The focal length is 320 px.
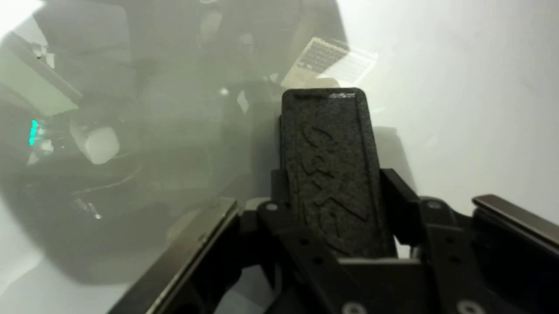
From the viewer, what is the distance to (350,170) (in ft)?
0.52

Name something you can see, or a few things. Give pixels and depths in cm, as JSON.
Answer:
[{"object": "eraser", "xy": [329, 144], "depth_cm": 16.6}]

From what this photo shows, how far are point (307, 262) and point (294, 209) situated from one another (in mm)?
61

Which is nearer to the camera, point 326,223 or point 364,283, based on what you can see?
point 364,283

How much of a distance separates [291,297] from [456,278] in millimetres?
41

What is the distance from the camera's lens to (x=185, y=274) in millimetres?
86

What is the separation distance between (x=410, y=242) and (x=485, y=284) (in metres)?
0.06

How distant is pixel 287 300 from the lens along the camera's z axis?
0.268ft

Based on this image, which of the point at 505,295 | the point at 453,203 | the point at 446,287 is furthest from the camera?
the point at 453,203

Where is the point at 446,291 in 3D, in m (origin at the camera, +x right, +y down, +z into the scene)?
(0.039, 0.031, 0.074)

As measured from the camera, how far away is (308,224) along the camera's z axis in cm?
14.3

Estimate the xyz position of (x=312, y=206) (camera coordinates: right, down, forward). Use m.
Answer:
(0.015, 0.023, 0.148)

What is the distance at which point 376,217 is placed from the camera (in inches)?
5.72

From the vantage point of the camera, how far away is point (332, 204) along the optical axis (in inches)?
5.87

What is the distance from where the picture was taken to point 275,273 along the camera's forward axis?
4.23 inches

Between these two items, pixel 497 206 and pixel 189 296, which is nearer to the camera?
pixel 189 296

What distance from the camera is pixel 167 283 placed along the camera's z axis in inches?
3.27

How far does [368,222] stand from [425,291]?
0.06m
